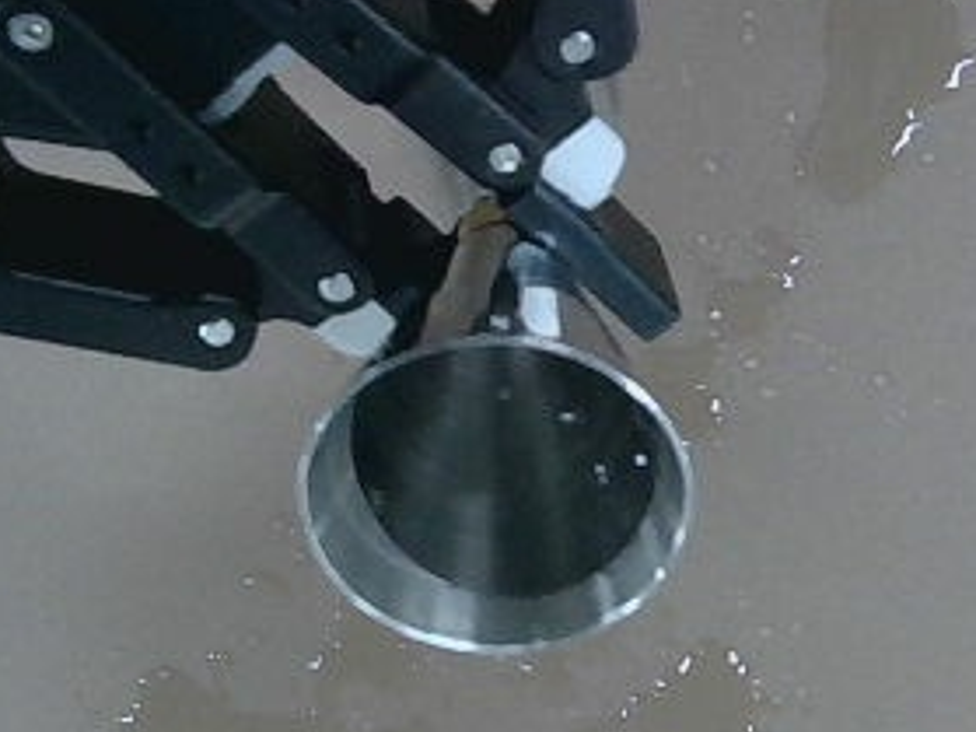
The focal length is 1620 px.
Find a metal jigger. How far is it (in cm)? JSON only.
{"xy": [494, 488], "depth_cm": 21.3}
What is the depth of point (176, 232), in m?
0.248
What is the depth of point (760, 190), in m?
0.387
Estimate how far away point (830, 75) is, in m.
0.376
